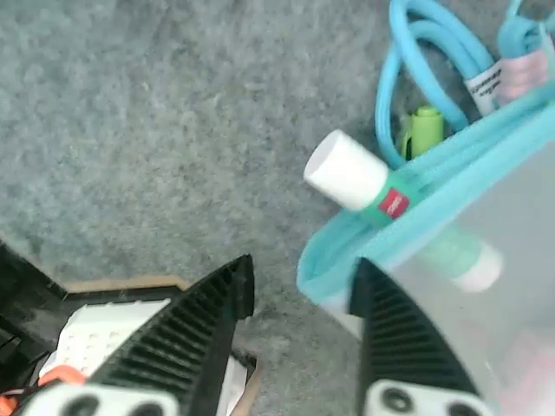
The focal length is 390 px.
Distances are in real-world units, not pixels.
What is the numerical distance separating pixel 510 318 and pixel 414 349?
0.134 metres

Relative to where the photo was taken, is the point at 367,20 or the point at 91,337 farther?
the point at 91,337

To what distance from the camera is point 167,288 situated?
0.194m

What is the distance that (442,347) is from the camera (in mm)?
92

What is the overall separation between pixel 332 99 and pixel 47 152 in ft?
0.389

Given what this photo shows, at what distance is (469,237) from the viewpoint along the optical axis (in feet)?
0.568

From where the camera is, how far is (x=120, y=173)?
0.544ft

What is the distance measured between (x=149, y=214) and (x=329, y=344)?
11.5 cm

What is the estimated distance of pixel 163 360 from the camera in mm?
86

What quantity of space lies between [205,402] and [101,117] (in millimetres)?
118

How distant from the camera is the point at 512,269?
18.1 cm

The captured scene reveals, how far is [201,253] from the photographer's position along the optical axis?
0.184 metres

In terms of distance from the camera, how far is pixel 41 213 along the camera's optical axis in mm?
176

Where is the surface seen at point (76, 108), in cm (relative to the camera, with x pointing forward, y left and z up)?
(15.3, 8.2, 3.9)

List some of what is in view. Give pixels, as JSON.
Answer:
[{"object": "teal cord", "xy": [408, 53]}]

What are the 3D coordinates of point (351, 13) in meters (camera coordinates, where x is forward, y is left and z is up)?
(0.135, -0.023, 0.067)

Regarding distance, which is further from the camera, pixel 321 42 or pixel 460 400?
pixel 321 42

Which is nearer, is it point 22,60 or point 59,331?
point 22,60
